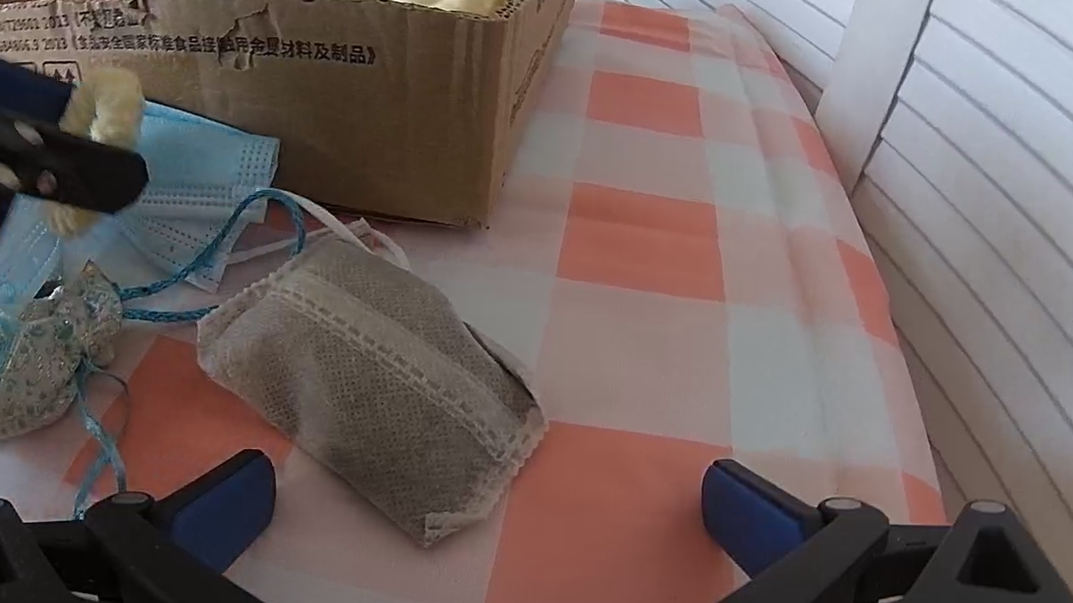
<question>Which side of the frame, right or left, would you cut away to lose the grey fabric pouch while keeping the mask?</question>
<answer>right</answer>
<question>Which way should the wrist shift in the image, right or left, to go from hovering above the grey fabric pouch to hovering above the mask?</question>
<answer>left</answer>
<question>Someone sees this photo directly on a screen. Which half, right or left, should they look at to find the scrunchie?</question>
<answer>left</answer>
